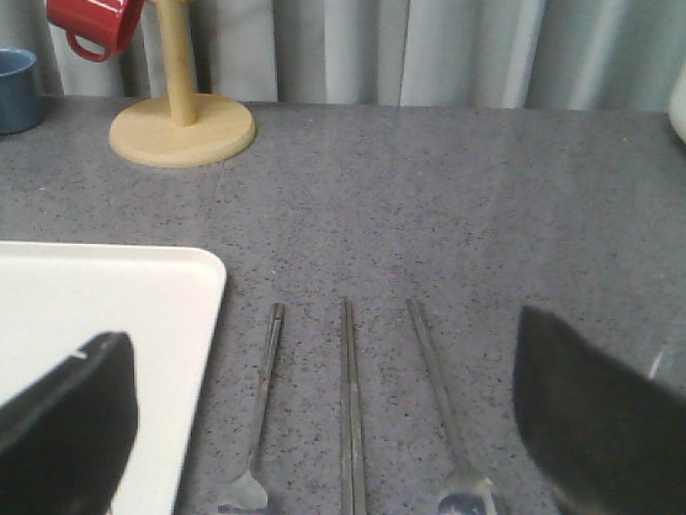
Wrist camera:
L/R of the utensils located at <350, 418> w.r.t. gripper ... right
forward distance from the fingertips along the gripper's pointing direction to the utensils located at <350, 418> ... 19 cm
